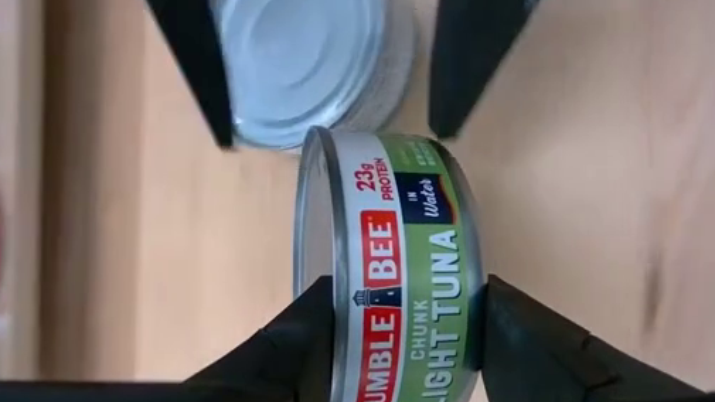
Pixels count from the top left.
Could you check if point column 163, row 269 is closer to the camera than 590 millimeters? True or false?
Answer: true
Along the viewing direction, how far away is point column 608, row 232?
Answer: Roughly 14.7 centimeters from the viewpoint.
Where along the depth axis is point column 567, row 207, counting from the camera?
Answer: Looks like 15.4 centimeters.
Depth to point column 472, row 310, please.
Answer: About 9.2 centimeters from the camera.
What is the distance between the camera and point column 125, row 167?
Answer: Maybe 25.8 centimeters.
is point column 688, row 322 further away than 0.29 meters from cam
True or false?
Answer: false
